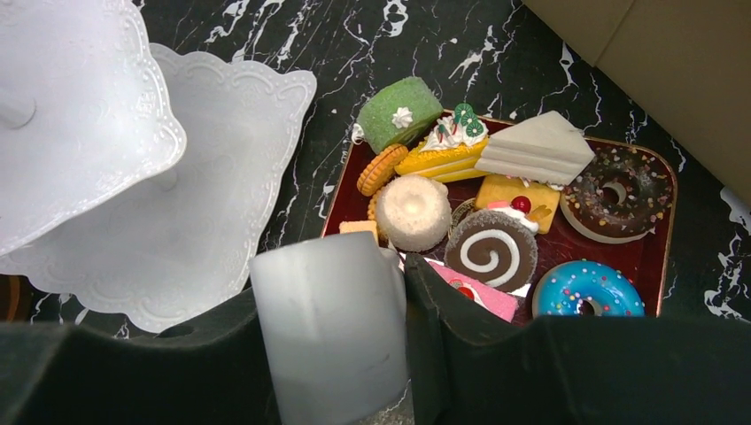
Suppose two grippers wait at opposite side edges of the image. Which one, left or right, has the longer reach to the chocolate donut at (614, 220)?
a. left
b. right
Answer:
a
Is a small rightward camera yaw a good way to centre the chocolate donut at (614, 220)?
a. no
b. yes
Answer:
b
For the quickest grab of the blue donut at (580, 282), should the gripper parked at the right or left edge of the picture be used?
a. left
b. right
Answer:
b
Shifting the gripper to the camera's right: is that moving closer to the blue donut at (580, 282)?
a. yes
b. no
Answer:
a
